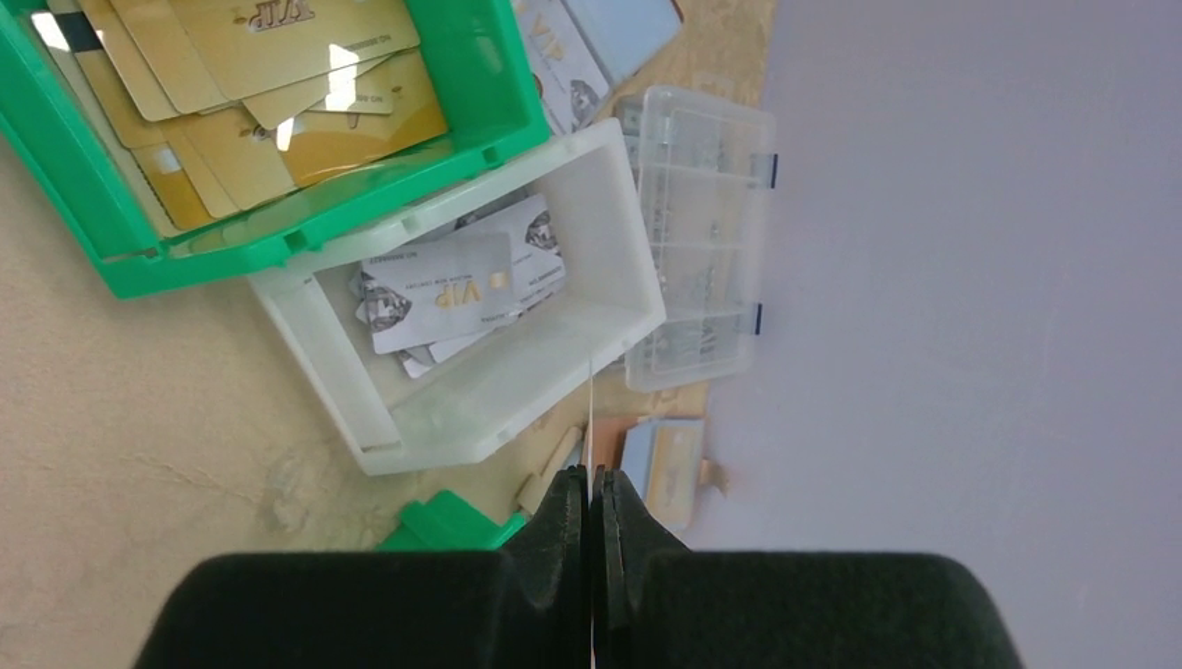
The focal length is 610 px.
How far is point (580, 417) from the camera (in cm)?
43.8
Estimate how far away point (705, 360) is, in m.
0.456
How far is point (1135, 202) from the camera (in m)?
0.333
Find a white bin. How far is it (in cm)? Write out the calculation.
Position in the image: (436, 421)
Endpoints: (316, 391), (647, 241)
Apparent span = √((647 − 316)² + (391 − 241)²) = 363 px
Actual span ≈ 18.5 cm
Distance from the camera = focal length × actual span ÷ apparent span = 610 × 18.5 ÷ 363 = 31.1 cm
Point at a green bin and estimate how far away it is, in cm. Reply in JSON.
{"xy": [474, 52], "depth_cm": 27.2}
